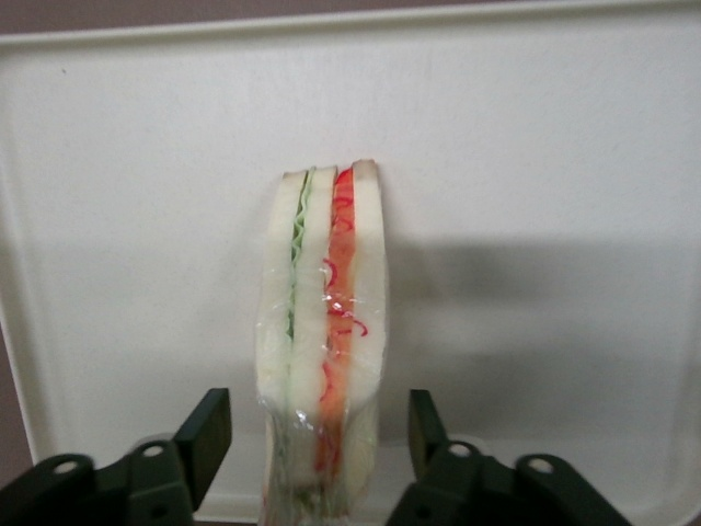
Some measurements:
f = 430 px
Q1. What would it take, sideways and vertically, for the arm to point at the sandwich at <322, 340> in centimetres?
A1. Needs 0.1 cm right and 3.1 cm up to point at the sandwich at <322, 340>.

